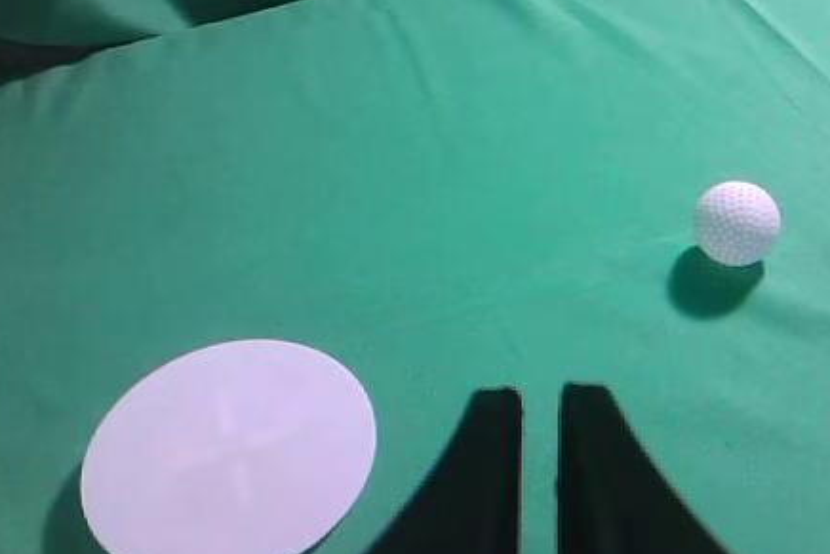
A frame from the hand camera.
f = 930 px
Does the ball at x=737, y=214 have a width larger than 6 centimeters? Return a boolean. false
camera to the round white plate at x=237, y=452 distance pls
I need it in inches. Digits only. 15
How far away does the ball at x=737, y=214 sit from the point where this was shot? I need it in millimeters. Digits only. 424
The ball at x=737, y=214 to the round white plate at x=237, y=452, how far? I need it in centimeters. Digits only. 24
